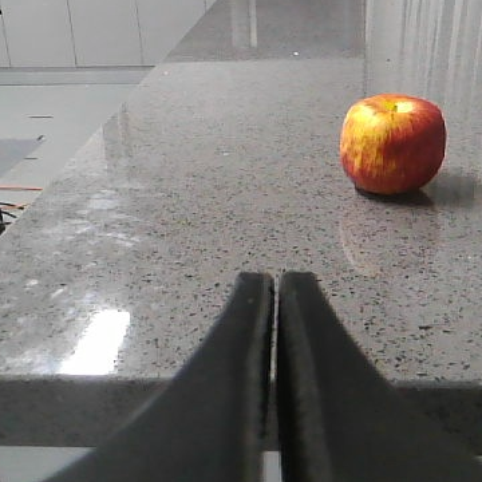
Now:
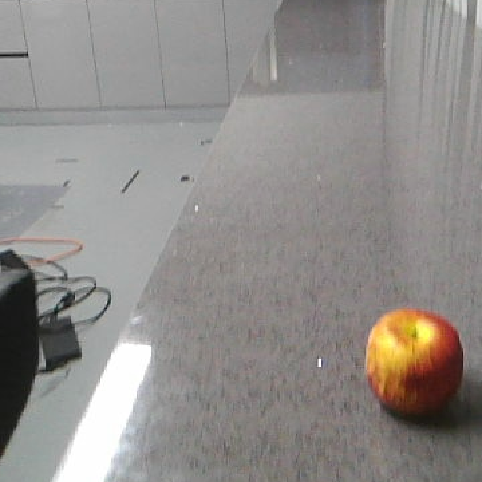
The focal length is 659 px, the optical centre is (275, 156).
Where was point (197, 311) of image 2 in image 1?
[162, 136]
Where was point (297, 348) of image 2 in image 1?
[268, 158]
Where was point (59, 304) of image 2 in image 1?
hidden
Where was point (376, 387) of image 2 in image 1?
[352, 164]
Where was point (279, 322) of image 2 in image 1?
[249, 142]
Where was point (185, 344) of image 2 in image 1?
[147, 157]
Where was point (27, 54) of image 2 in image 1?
[0, 11]
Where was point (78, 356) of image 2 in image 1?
hidden
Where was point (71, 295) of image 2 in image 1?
hidden
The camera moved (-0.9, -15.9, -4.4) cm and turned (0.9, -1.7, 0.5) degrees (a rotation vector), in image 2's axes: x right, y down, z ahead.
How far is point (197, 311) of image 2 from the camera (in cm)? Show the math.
Match in image 1: (162, 136)
Lens distortion: small
Without the rotation = (162, 136) rotated by (-0.9, 1.7, -0.5) degrees = (182, 147)
Parallax in y = 147 − 311 = -164 px
Pixels from centre = 147 − 156 = -9 px
Depth = (focal length × move down − pixels from centre × move ahead) ÷ parallax = (659 × (-15.9) − (-9) × (-4.4)) ÷ (-164) = (-10478.1 − 39.6) ÷ (-164) = -10517.7 ÷ (-164) = 64.1 cm
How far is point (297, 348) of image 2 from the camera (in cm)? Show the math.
Match in image 1: (268, 158)
Lens distortion: small
Without the rotation = (268, 158) rotated by (-0.9, 1.7, -0.5) degrees = (288, 168)
Parallax in y = 168 − 348 = -180 px
Pixels from centre = 168 − 156 = 12 px
Depth = (focal length × move down − pixels from centre × move ahead) ÷ parallax = (659 × (-15.9) − 12 × (-4.4)) ÷ (-180) = (-10478.1 − (-52.8)) ÷ (-180) = -10425.3 ÷ (-180) = 57.9 cm
